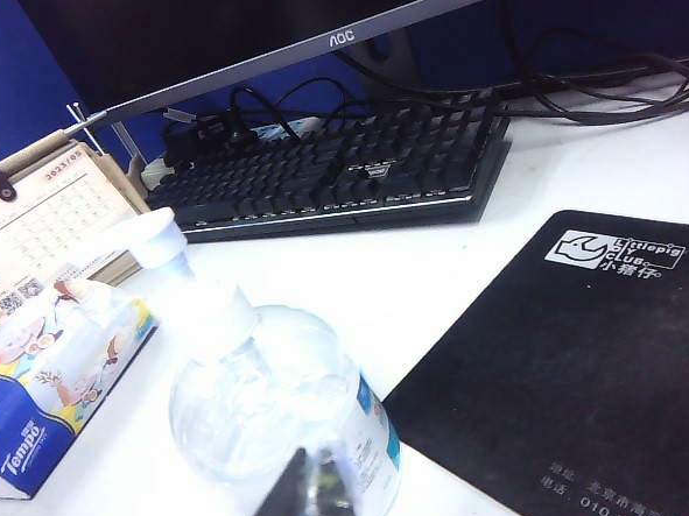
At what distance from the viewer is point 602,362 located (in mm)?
263

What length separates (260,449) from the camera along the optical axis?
20.2 centimetres

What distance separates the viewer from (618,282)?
0.30 m

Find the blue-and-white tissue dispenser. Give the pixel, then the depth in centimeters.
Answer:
(53,380), 36.0 centimeters

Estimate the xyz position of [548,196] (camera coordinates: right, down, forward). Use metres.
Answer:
(0.155, -0.047, 0.399)

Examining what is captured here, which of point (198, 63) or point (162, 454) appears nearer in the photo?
point (162, 454)

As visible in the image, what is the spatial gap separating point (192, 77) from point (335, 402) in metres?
0.42

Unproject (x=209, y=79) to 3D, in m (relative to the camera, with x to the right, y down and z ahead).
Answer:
(-0.132, -0.174, 0.522)

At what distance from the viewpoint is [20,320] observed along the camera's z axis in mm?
387

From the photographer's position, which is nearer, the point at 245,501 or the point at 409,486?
the point at 245,501

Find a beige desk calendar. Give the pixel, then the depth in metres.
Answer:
(47, 221), 0.531 metres

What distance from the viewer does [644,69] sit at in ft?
1.54

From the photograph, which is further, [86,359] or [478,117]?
[478,117]

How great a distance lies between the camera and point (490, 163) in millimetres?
419

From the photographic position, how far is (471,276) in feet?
1.17

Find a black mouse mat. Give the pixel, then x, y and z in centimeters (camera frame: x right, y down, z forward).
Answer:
(566, 358), at (11.5, 5.2, 27.3)

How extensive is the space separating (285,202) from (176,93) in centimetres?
17.4

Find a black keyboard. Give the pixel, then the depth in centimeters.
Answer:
(334, 164), 49.4 centimeters

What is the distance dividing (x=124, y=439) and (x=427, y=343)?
210 millimetres

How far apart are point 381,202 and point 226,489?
0.27 meters

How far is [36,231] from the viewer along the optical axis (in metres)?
0.53

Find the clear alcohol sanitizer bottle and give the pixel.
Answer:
[275, 404]
